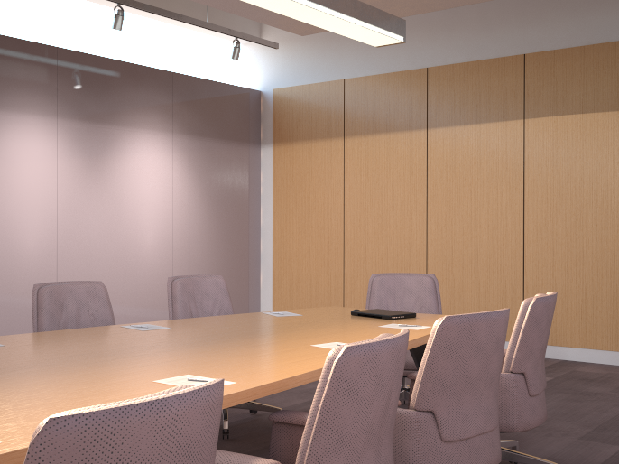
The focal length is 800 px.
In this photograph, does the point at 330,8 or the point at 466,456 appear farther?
the point at 330,8

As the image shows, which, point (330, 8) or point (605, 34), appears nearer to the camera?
point (330, 8)

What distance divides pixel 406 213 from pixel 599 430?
4.15 metres

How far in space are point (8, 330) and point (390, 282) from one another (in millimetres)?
3732

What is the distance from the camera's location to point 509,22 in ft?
27.1

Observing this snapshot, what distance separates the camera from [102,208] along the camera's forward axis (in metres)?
8.14

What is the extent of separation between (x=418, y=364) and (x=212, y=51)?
6386mm

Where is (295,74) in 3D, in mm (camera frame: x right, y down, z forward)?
(-175, -1942, 9879)

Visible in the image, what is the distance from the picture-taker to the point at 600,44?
304 inches

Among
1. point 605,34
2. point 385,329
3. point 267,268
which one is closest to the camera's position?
point 385,329

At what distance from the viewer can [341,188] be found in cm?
947

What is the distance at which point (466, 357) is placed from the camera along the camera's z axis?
2.99 meters

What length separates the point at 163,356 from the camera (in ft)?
10.5

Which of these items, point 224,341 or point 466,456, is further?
point 224,341

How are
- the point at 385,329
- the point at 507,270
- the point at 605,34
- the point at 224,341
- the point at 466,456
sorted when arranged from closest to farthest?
the point at 466,456
the point at 224,341
the point at 385,329
the point at 605,34
the point at 507,270

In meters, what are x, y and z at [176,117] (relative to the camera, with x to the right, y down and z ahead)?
(-1.51, -1.29, 8.99)

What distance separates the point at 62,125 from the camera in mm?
7753

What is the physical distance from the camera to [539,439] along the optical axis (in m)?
4.89

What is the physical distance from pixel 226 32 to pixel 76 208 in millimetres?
2289

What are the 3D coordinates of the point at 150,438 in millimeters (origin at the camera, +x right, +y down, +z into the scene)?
(-285, 369, 1419)

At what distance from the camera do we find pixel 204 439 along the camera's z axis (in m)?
1.58

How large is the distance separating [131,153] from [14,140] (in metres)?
1.41

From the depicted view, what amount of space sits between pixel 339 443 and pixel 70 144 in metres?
6.33
